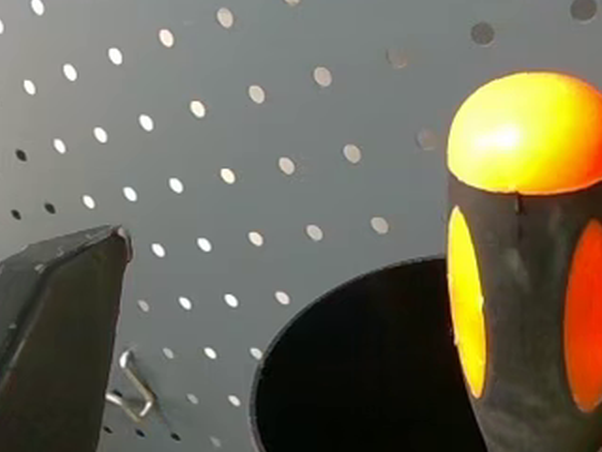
Find the depth of the point at (47,379). Measure in centimetres. 7.6 cm
Note to self: check how much farther the point at (254,214) is from the camera than the point at (452,244). Measure in centimetres. 14.7 cm
Give the range difference of the point at (222,284) relative to the point at (509,439). Measure in centimetres. 16.7 cm
